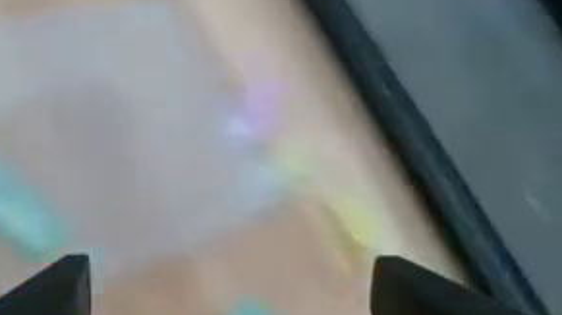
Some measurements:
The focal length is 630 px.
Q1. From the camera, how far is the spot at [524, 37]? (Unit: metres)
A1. 2.080 m.

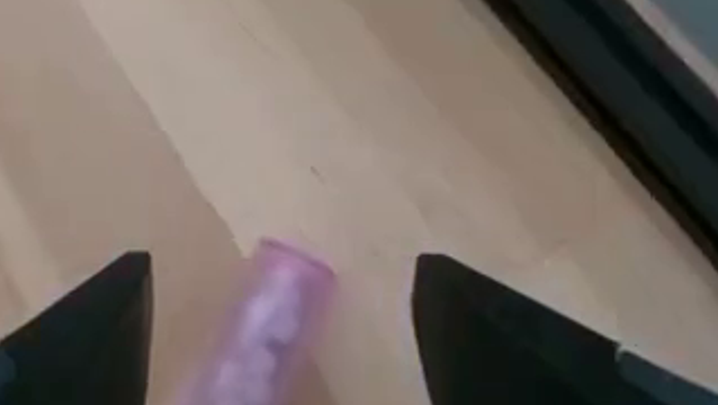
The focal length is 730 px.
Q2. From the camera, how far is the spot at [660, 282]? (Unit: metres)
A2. 0.194 m.

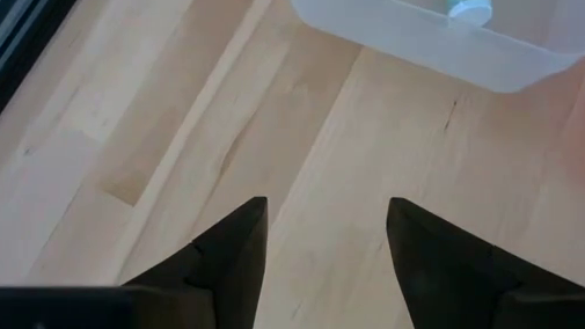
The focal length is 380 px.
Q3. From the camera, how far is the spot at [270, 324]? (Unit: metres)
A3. 0.230 m.

